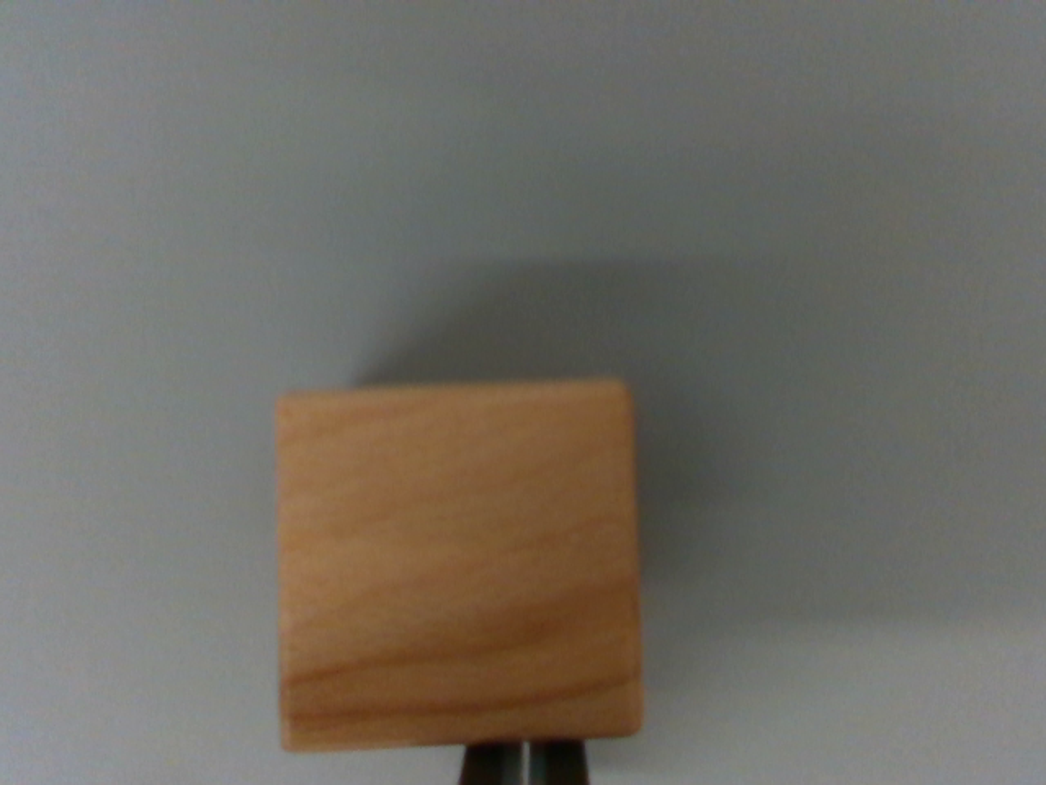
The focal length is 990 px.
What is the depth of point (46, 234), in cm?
16.2
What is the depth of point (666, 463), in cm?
16.3
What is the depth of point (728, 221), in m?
0.163
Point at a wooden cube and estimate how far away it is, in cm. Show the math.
Location: (460, 551)
Opposite edges: (451, 386), (463, 743)
Size in the image = √((463 − 451)² + (743 − 386)²) = 357 px
Actual size ≈ 4.3 cm
Distance = focal length × actual size / size in the image = 990 × 4.3 / 357 = 11.9 cm
